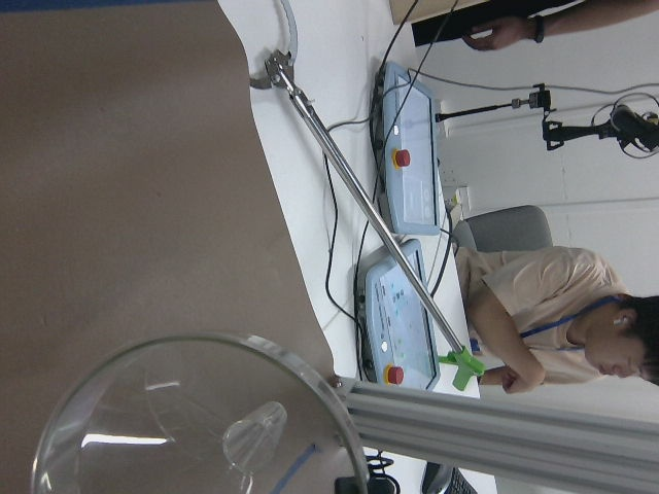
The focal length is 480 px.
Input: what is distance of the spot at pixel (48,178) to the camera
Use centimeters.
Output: 27.3
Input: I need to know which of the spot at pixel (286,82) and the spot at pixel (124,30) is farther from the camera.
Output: spot at pixel (286,82)
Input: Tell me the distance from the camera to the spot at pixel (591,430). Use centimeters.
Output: 38.7
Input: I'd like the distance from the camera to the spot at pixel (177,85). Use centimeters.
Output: 35.7
